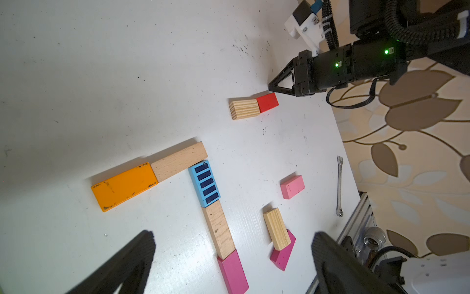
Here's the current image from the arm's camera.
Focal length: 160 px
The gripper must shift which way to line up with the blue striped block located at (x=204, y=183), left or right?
It's left for the blue striped block located at (x=204, y=183).
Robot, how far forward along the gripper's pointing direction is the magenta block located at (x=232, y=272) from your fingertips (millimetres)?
That'd be 71 mm.
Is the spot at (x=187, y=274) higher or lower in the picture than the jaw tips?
In the picture, the spot at (x=187, y=274) appears lower than the jaw tips.
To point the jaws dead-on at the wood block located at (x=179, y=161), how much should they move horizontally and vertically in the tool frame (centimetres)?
The in-plane displacement from the gripper axis to the wood block located at (x=179, y=161) amounts to 7 cm to the left and 3 cm down.
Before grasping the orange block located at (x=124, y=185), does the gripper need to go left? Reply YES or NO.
YES.
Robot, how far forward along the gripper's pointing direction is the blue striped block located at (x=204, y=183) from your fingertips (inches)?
5 in forward.
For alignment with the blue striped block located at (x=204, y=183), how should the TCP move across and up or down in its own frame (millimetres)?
The in-plane displacement from the gripper axis to the blue striped block located at (x=204, y=183) amounts to 43 mm to the left and 61 mm down.
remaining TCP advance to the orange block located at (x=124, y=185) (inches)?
I'd say 3 in.
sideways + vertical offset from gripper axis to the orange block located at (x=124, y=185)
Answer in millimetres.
In gripper coordinates, pointing the fingers straight at the orange block located at (x=124, y=185) calls for a shift of 121 mm to the left and 30 mm down.
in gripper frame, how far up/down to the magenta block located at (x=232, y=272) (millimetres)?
For the arm to point straight at the magenta block located at (x=232, y=272), its up/down shift in the gripper frame is 170 mm down.
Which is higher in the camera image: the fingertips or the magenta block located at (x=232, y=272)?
In the camera image, the fingertips appear higher than the magenta block located at (x=232, y=272).
